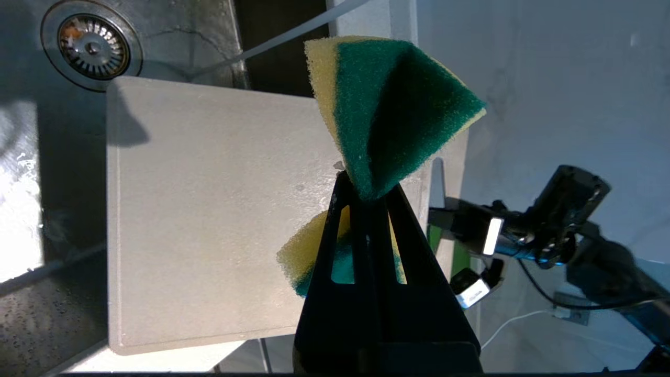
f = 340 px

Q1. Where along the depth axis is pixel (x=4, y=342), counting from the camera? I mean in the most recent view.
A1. 329 mm

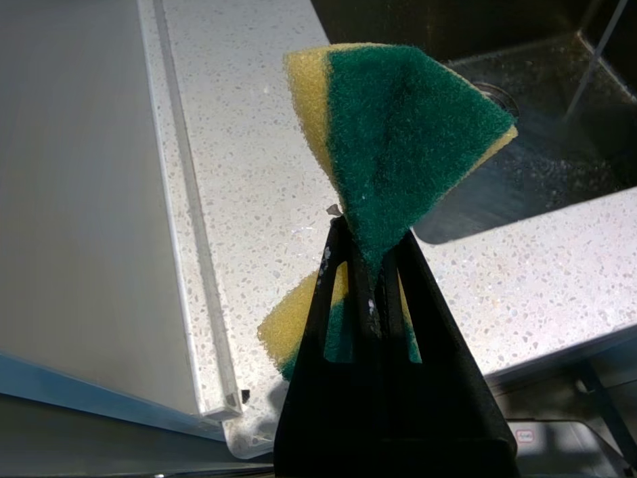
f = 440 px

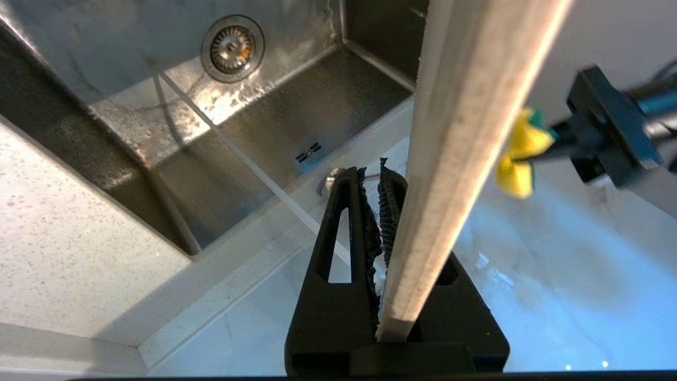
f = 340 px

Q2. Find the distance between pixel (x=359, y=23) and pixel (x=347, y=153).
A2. 269 mm

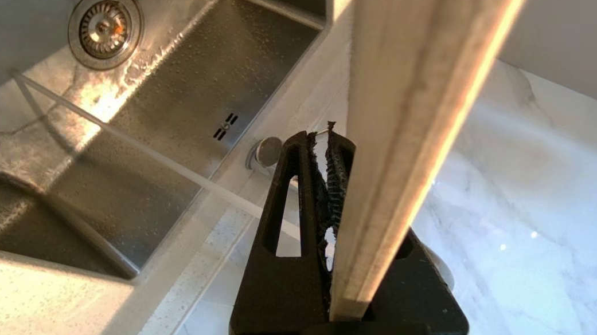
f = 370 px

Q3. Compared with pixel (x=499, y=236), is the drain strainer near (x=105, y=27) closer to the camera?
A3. yep

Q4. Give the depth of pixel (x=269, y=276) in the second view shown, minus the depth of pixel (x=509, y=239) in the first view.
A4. -54 mm

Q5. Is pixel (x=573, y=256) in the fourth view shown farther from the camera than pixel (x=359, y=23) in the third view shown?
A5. nope

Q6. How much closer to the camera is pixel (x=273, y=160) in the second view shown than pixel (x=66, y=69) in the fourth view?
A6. 81 mm

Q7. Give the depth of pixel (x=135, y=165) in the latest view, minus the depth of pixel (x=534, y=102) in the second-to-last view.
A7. -127 mm

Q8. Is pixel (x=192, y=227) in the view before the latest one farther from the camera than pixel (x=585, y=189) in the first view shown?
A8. yep

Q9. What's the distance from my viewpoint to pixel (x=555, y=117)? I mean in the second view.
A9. 686 mm

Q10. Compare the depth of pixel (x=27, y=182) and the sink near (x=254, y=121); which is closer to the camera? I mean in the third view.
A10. pixel (x=27, y=182)

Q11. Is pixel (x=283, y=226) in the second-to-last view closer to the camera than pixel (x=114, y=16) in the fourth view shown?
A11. nope

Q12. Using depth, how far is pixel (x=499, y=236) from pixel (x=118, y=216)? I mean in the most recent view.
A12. 566 mm

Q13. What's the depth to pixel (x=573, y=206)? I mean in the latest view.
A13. 586 mm

